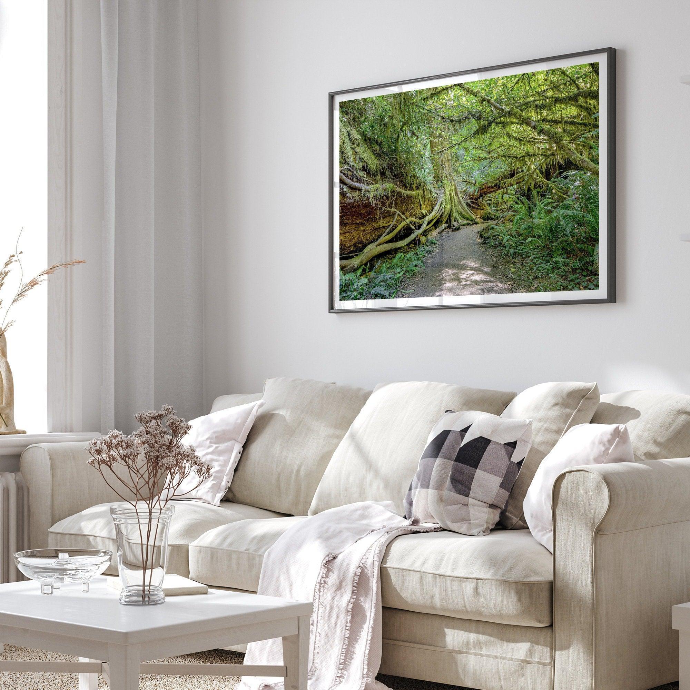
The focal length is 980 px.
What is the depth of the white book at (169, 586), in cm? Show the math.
Edge pixels: (108, 585), (206, 585)
Physical span ≈ 22.6 cm
Span in pixels = 206 − 108 = 98 px
Depth = focal length × physical span / span in pixels = 980 × 22.6 / 98 = 226.0 cm
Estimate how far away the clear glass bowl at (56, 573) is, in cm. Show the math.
Edge pixels: (15, 563), (109, 563)
Physical span ≈ 21.5 cm
Span in pixels = 109 − 15 = 94 px
Depth = focal length × physical span / span in pixels = 980 × 21.5 / 94 = 224.1 cm
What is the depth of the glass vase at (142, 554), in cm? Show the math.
Edge pixels: (142, 506), (137, 605)
Physical span ≈ 20.9 cm
Span in pixels = √((142 − 137)² + (605 − 506)²) = 99 px
Depth = focal length × physical span / span in pixels = 980 × 20.9 / 99 = 206.9 cm
